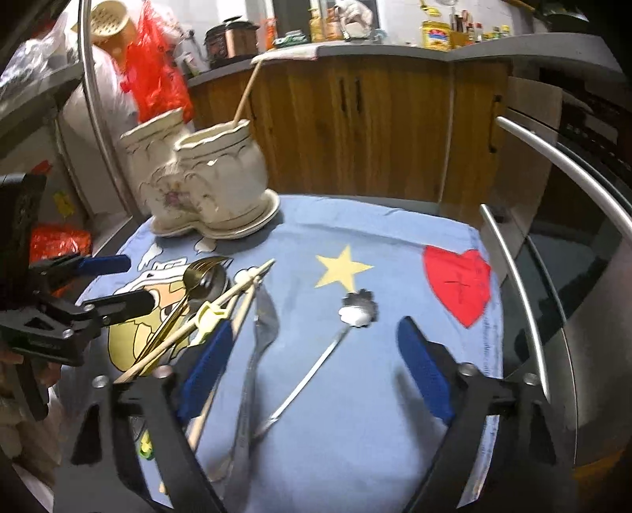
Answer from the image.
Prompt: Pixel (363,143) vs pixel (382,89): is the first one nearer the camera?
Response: No.

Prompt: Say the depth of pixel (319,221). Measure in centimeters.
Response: 25.6 centimetres.

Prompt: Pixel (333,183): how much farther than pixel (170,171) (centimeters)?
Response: 89.6 centimetres.

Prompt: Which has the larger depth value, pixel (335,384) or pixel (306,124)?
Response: Pixel (306,124).

